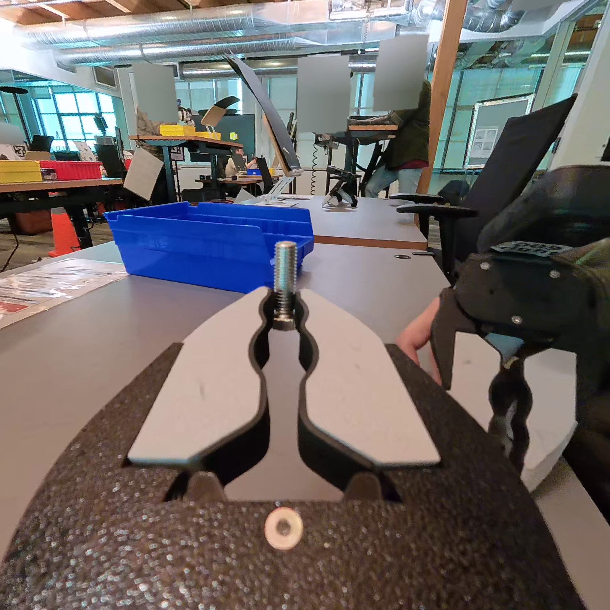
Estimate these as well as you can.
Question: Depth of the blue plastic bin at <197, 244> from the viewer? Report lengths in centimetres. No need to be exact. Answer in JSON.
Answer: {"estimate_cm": 44}

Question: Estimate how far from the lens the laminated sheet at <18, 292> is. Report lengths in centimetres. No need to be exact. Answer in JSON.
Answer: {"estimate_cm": 43}

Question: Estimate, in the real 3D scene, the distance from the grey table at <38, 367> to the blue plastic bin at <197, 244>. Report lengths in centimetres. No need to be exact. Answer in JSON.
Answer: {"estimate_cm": 24}

